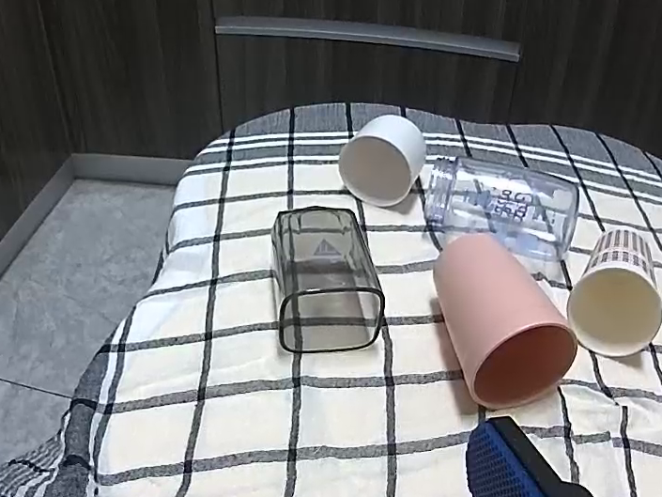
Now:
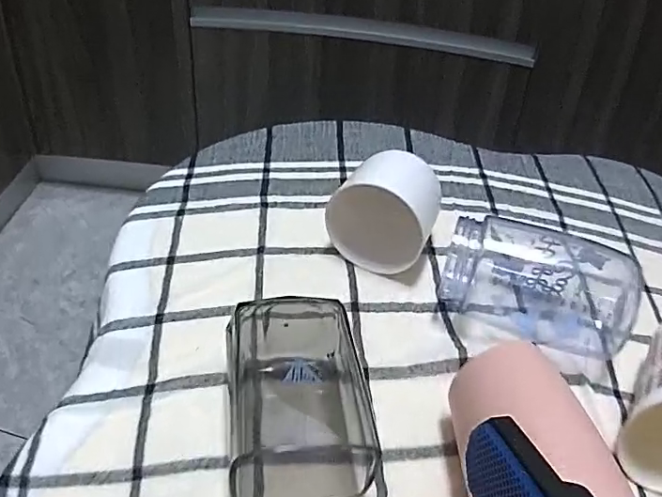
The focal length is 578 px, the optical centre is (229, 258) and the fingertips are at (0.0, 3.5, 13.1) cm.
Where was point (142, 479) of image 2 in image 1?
[212, 339]
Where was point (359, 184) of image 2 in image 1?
[363, 136]
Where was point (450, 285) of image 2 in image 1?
[433, 209]
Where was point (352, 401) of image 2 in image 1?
[364, 286]
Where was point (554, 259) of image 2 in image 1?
[514, 189]
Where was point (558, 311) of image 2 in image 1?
[521, 231]
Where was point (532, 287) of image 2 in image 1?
[500, 214]
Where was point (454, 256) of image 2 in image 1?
[434, 184]
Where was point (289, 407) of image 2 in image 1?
[318, 290]
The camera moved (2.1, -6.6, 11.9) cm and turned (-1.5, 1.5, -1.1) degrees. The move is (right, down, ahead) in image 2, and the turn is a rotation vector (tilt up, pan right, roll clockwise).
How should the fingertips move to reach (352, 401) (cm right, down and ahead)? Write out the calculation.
In image 1: (364, 286)
Lens distortion: small
With the camera's turn undone = (364, 286) rotated by (1.5, -1.5, 1.1) degrees = (348, 273)
Disparity in y = 273 - 401 = -128 px
Pixels from centre = 273 - 258 = 15 px
Depth = (focal length × move down - pixels from centre × move ahead) / disparity = (578 × (-6.6) - 15 × 11.9) / (-128) = (-3814.8 - 178.5) / (-128) = -3993.3 / (-128) = 31.2 cm
Right of the camera ≈ 6.9 cm
Down from the camera ≈ 8.0 cm
Offset = (right, down, depth) - fingertips = (6.9, 8.0, 31.2) - (0.0, 3.5, 13.1) = (6.9, 4.5, 18.1) cm
If I closed now, would that point be between the fingertips? no
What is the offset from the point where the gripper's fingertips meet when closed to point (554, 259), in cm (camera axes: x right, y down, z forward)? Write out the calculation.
In image 1: (514, 189)
Lens distortion: too large to triangulate
Depth by eye ≈ 29.7 cm
Right of the camera ≈ 18.8 cm
Down from the camera ≈ 0.1 cm
Offset = (right, down, depth) - fingertips = (18.8, 0.1, 29.7) - (0.0, 3.5, 13.1) = (18.8, -3.4, 16.6) cm
If I closed now, would that point be between the fingertips? no
